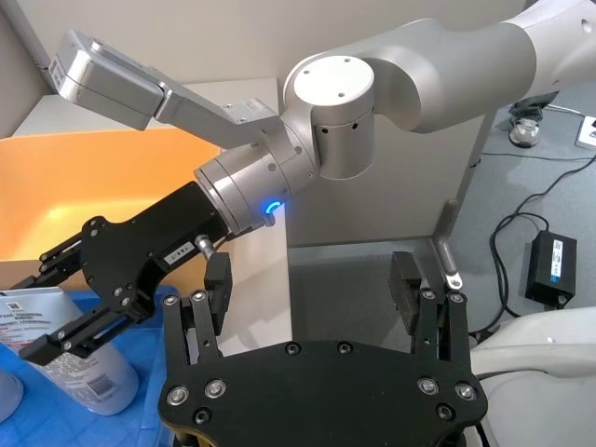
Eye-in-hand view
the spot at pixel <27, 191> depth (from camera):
45.4 cm
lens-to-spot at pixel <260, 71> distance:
79.0 cm
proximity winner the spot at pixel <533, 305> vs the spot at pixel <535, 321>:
The spot at pixel <535, 321>
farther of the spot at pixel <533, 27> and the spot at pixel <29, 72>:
The spot at pixel <29, 72>
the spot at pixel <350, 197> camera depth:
110.3 cm
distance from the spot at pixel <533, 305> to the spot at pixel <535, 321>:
59.5 cm
